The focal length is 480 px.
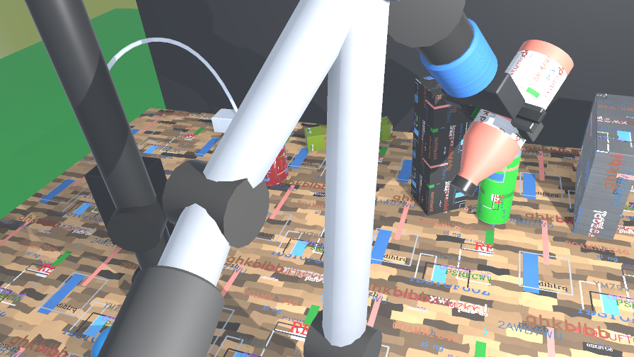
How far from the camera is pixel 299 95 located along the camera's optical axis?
1.071 ft

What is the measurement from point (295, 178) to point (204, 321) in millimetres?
667

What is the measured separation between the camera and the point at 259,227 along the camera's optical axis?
14.50 inches

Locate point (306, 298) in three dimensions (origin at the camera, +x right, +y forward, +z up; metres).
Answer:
(-0.015, 0.695, -0.173)

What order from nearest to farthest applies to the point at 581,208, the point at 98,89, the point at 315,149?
1. the point at 98,89
2. the point at 581,208
3. the point at 315,149

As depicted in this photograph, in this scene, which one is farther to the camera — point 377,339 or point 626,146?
point 626,146

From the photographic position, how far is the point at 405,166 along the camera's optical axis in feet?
3.142

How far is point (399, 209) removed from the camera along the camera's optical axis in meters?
0.847

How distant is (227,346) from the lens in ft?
2.092

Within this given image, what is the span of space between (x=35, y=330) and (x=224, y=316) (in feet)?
0.886

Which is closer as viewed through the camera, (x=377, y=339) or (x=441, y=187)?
(x=377, y=339)

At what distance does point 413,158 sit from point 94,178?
0.517m

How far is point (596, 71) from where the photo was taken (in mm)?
941

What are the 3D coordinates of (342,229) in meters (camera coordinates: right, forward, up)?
(0.020, 0.389, -0.041)

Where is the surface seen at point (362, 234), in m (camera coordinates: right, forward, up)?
(0.037, 0.393, -0.045)

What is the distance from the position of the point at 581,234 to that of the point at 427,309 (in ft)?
0.969

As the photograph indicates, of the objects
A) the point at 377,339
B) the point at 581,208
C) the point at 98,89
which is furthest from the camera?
the point at 581,208

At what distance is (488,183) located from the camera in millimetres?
754

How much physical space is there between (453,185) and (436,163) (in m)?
0.190

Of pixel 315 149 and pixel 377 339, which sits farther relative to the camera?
pixel 315 149

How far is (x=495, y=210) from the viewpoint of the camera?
2.534 feet

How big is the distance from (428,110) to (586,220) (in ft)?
0.975

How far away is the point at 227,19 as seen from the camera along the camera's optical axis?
3.753 feet
